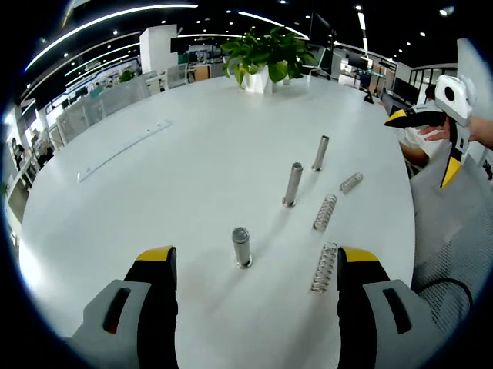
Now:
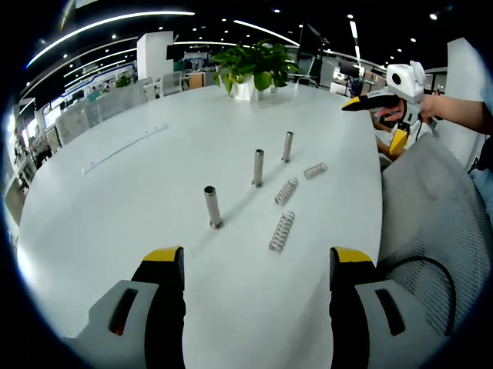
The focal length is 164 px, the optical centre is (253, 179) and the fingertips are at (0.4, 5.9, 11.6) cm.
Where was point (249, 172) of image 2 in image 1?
[275, 182]
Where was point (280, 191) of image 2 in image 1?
[318, 213]
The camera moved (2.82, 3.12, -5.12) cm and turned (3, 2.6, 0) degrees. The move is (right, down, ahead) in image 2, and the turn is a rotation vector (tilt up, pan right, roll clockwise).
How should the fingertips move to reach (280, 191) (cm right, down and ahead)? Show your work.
Match in image 1: (318, 213)
Lens distortion: too large to triangulate
Depth ~ 22.7 cm
Right of the camera ~ 3.9 cm
Down from the camera ~ 1.6 cm
Offset = (right, down, depth) - fingertips = (3.9, 1.6, 22.7) - (0.4, 5.9, 11.6) = (3.5, -4.3, 11.1) cm
Between the fingers? no
